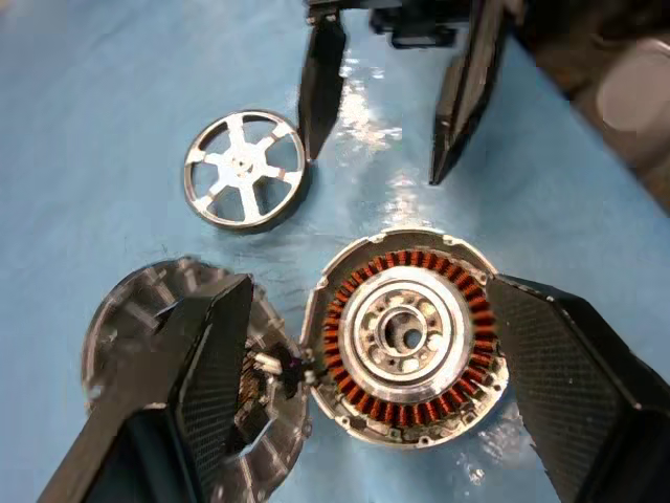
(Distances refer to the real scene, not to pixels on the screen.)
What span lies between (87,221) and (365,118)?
246 millimetres

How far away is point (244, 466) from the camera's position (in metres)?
0.134

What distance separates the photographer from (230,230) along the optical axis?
0.260m

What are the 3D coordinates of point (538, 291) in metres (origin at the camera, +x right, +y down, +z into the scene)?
(0.041, 0.007, 0.083)

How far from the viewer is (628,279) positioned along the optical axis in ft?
0.593

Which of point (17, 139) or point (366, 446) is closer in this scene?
point (366, 446)

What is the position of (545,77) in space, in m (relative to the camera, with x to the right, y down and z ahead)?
(0.118, -0.099, 0.227)

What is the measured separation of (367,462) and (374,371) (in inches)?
1.88

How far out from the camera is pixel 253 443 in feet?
0.469

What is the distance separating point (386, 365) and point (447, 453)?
0.155 feet

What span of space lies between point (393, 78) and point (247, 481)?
245mm

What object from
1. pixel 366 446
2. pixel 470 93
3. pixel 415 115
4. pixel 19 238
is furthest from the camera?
pixel 19 238

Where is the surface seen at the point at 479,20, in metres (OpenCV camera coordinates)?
(0.054, -0.086, 0.151)

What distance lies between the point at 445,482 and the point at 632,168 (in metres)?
0.169

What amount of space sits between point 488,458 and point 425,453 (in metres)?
0.026

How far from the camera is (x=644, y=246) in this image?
0.183 meters

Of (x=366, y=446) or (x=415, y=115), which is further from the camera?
(x=415, y=115)

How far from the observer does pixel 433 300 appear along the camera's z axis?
0.578 ft

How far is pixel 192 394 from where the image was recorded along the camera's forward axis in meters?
0.065

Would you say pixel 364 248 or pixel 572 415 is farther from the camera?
pixel 364 248

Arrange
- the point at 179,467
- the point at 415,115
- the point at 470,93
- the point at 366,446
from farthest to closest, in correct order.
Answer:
1. the point at 415,115
2. the point at 366,446
3. the point at 470,93
4. the point at 179,467

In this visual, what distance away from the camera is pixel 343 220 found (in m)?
0.242

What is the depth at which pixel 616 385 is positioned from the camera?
62mm
